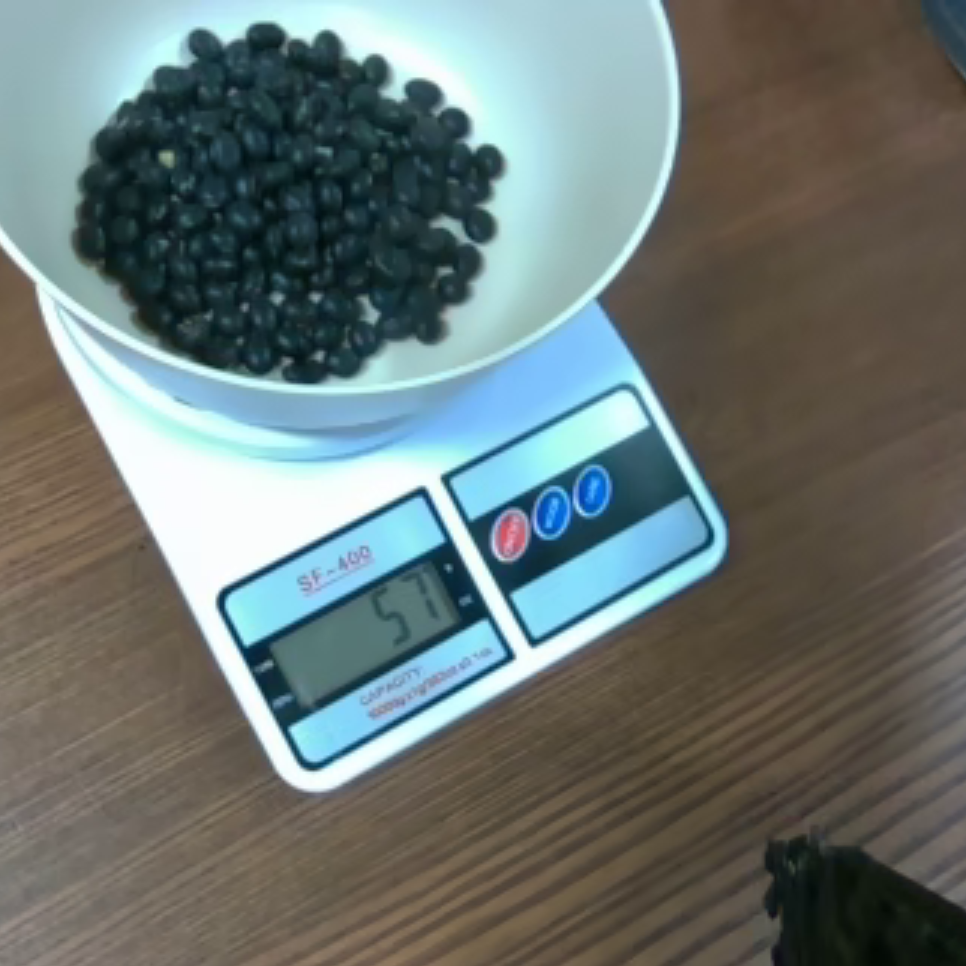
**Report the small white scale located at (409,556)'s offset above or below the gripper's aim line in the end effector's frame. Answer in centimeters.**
down 5.3 cm

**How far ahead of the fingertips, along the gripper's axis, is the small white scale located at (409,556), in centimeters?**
about 17.5 cm

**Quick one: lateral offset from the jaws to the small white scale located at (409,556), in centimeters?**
right 1.8 cm

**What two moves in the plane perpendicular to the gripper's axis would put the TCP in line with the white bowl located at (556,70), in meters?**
right 0.057 m / up 0.072 m

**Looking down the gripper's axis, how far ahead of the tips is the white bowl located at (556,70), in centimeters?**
about 22.2 cm

